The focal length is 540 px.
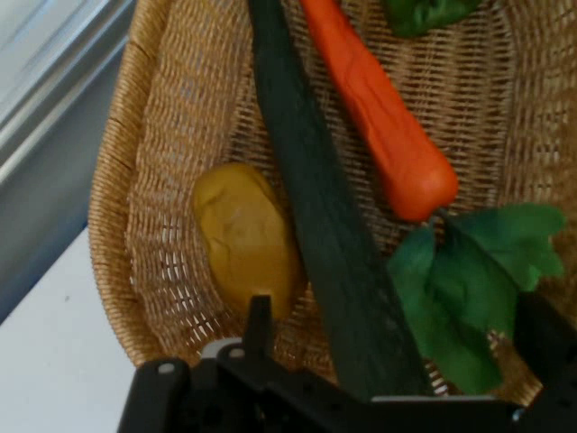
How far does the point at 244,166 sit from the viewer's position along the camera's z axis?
12.28 inches

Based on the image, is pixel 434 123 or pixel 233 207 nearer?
pixel 233 207

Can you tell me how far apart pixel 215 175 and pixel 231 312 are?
91 millimetres

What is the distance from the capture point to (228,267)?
0.29m

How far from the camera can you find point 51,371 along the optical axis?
38.7 centimetres

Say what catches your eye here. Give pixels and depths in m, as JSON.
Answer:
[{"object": "yellow potato", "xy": [244, 237], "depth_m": 0.295}, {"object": "orange carrot", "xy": [379, 117], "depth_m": 0.314}, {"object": "long dark green cucumber", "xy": [325, 244], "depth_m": 0.255}]

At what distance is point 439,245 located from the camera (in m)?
0.31

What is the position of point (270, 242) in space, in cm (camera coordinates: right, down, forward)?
(-1.0, 1.4, 29.4)

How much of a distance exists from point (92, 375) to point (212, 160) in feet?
0.56

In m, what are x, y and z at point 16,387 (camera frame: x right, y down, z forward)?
(-0.193, 0.122, 0.390)

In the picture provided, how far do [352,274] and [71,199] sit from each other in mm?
268

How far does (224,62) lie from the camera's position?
37.0cm

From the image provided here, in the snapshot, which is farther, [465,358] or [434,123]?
[434,123]

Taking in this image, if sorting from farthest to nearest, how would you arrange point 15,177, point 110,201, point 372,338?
point 15,177 > point 110,201 > point 372,338

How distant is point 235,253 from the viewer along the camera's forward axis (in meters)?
0.29

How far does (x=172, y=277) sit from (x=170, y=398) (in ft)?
0.77

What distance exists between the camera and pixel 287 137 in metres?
0.29

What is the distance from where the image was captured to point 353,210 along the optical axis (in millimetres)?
264
